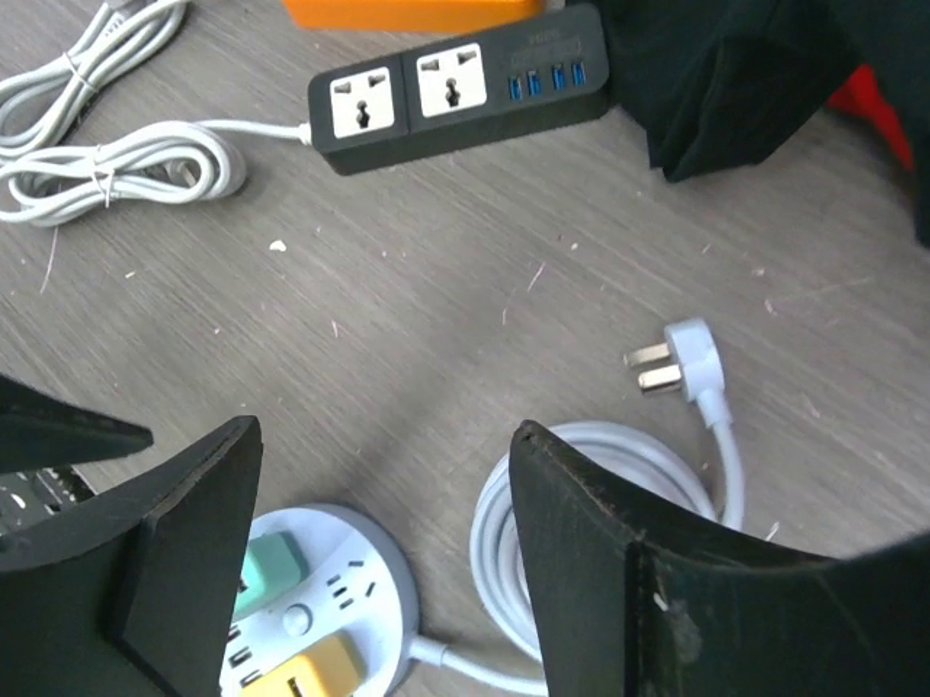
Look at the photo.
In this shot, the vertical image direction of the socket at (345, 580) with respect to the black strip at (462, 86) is down.
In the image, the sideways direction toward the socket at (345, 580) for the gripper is left.
